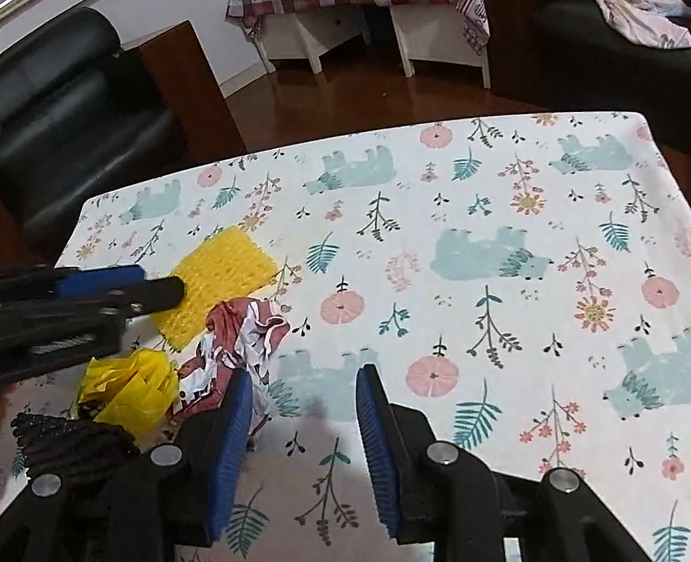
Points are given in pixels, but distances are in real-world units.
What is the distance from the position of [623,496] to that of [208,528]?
150 millimetres

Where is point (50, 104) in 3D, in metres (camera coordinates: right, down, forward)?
(-1.043, -0.641, 1.078)

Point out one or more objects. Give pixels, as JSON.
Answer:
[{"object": "crumpled red-and-white wrapper", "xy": [243, 344]}]

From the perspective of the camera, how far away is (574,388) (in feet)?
0.500

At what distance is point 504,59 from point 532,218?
3.923ft

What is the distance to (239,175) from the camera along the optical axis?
311 millimetres

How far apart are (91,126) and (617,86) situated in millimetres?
1684

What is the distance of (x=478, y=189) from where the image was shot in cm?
24.4

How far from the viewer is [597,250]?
7.59 inches

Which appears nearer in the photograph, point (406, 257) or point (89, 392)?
point (89, 392)

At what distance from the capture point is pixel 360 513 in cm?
14.2

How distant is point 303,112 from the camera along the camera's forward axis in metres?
1.535

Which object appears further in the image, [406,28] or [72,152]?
[406,28]

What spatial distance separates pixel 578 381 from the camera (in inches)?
6.05

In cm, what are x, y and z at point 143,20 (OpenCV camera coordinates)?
(-87.9, -117.9, 138.9)

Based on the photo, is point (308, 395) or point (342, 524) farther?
point (308, 395)

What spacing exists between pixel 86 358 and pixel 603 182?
299mm

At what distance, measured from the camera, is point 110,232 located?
1.054 ft
